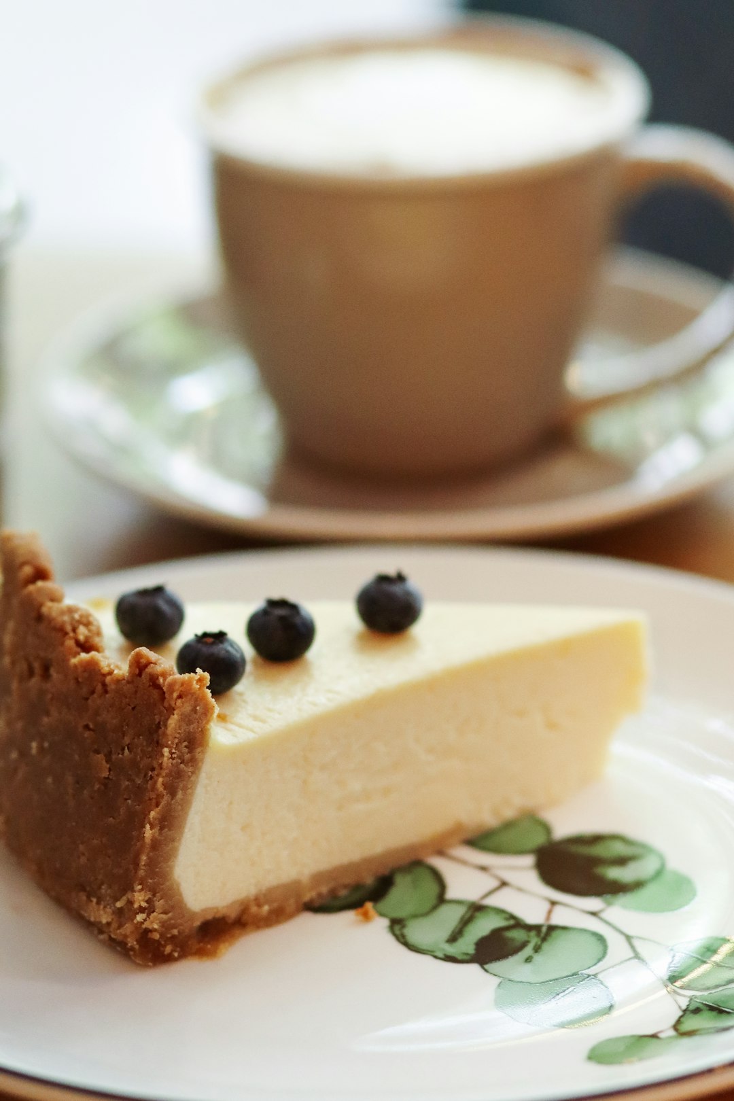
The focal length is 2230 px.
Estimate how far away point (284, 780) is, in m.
0.393
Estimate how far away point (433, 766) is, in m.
0.416
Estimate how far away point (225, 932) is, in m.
0.385
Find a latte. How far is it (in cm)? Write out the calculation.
Position in the image: (410, 113)
Opposite edges: (218, 115), (611, 109)
Size in pixels = √((611 - 218)² + (115 - 109)²) = 393 px
Actual size ≈ 9.0 cm
Distance from the camera = focal length · actual size / size in pixels = 2230 · 9.0 / 393 = 51.1 cm
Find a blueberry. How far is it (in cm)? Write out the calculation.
Position in the image: (281, 630)
Opposite edges: (248, 625), (314, 634)
Size in pixels = √((314 - 248)² + (634 - 625)²) = 67 px
Actual size ≈ 1.2 cm
Distance from the camera = focal length · actual size / size in pixels = 2230 · 1.2 / 67 = 39.9 cm
